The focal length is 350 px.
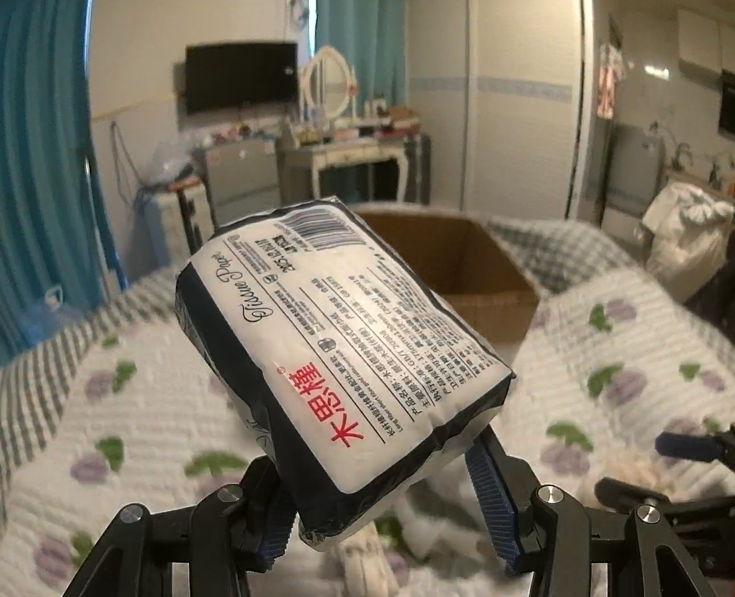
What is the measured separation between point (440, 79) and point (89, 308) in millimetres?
2780

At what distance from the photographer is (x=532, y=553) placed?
5.4 cm

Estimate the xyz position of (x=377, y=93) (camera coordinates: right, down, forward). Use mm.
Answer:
(53, -1563, 2339)

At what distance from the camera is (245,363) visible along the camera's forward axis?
6.9 cm

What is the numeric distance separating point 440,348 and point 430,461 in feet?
0.089

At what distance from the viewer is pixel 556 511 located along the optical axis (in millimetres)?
60

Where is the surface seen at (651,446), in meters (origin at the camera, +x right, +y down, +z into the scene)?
(0.245, 0.120, 0.208)

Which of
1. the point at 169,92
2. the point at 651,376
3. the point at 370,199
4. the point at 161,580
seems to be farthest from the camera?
the point at 370,199

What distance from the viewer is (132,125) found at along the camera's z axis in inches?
55.21

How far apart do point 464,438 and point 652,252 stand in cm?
166.7

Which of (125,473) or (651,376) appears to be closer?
(125,473)

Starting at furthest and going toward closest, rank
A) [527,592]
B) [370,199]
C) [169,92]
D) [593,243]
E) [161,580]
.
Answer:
[370,199] > [169,92] > [593,243] > [527,592] > [161,580]

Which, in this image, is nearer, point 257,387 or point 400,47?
point 257,387

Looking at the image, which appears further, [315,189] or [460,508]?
[315,189]

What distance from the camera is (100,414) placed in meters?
0.254

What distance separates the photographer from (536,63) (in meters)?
1.645

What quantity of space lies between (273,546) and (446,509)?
16.2 centimetres

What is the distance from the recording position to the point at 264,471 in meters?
0.081

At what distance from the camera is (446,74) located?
2.171 metres

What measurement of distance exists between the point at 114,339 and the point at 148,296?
0.091 metres

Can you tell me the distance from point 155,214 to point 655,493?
182.8 cm

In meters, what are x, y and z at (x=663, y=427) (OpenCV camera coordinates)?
(0.259, 0.105, 0.209)

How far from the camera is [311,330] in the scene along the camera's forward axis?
75 millimetres
